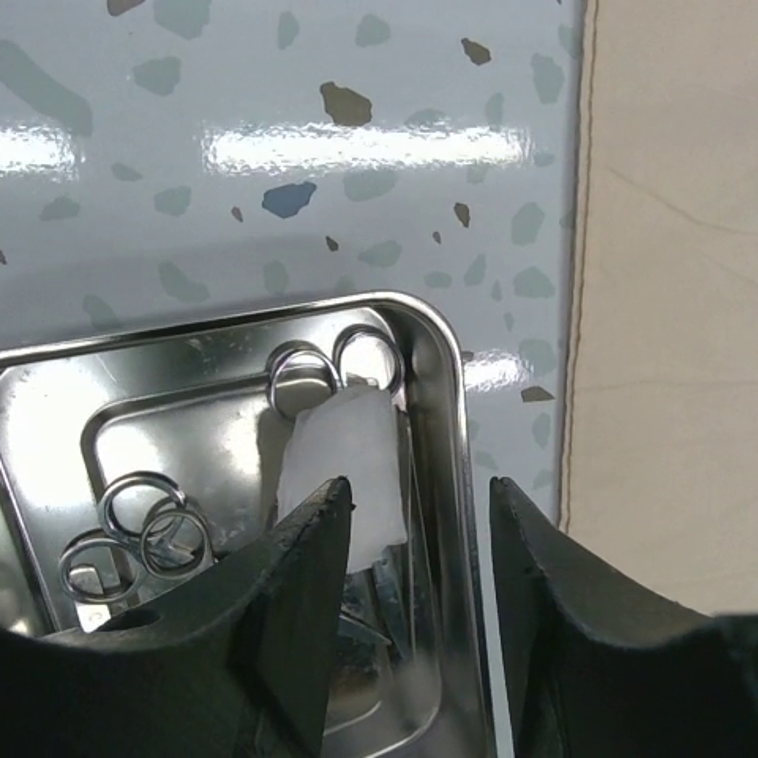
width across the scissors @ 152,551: 4.9 cm
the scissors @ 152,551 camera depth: 22.6 cm
